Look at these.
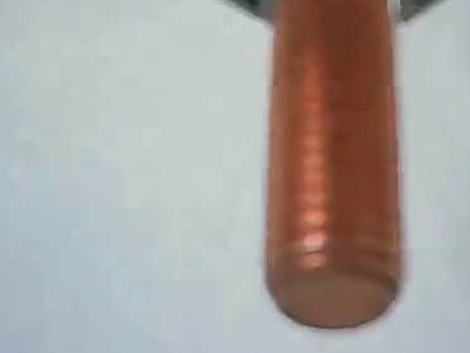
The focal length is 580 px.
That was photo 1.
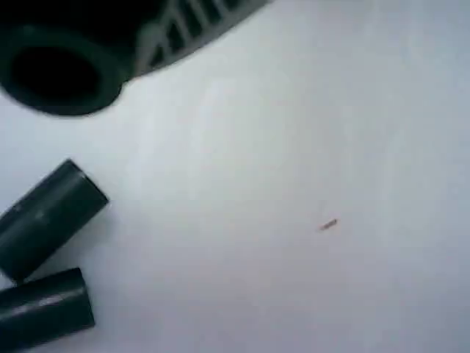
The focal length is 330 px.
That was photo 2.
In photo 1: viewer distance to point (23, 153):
17.2 centimetres
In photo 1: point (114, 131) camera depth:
17.2 centimetres
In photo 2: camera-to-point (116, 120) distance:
24.9 centimetres
